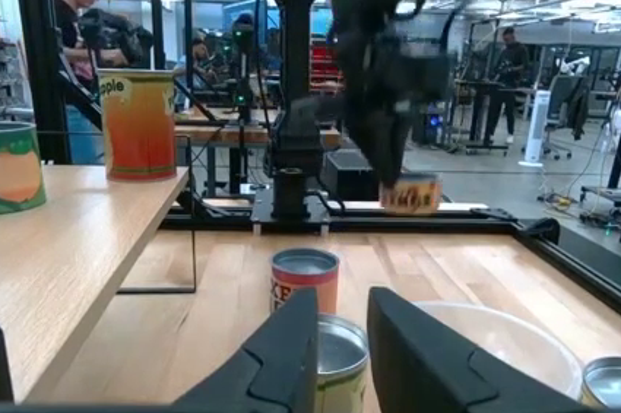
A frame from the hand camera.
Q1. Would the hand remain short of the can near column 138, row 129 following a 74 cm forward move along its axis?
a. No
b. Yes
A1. a. No

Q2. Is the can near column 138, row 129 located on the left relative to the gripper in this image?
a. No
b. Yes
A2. b. Yes

